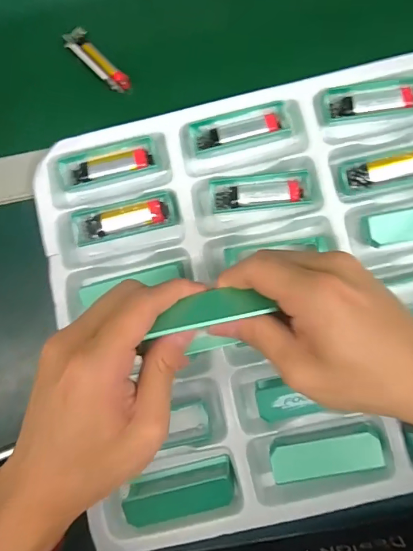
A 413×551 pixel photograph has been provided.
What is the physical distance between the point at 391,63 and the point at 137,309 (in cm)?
27.9

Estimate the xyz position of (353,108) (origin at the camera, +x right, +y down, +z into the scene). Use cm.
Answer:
(11.9, -13.5, 32.9)

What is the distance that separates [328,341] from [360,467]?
0.157 metres

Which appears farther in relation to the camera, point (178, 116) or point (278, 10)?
point (278, 10)

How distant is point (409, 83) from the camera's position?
0.319 m

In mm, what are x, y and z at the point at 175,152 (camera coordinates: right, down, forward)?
(-25, -101, 344)

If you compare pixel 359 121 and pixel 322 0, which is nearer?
pixel 359 121

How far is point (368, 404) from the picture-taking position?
21.6 cm

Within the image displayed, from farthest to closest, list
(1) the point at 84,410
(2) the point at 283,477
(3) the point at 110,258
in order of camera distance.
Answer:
1. (3) the point at 110,258
2. (2) the point at 283,477
3. (1) the point at 84,410

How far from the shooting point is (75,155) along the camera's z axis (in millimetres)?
354

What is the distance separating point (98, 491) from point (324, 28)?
51.7 centimetres

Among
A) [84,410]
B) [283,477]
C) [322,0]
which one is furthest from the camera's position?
[322,0]

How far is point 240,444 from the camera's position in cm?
33.3

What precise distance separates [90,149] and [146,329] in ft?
0.629

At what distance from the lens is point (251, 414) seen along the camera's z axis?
0.347 meters

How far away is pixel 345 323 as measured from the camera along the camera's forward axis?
0.679 feet

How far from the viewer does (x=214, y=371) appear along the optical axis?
33.4 centimetres

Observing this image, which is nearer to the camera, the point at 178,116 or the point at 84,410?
the point at 84,410

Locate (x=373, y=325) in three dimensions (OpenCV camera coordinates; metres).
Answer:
(0.080, 0.023, 0.207)

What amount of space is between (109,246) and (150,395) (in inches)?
6.80

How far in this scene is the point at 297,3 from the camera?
48.7cm

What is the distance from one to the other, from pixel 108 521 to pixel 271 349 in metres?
0.206

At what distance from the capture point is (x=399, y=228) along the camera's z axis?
319 mm
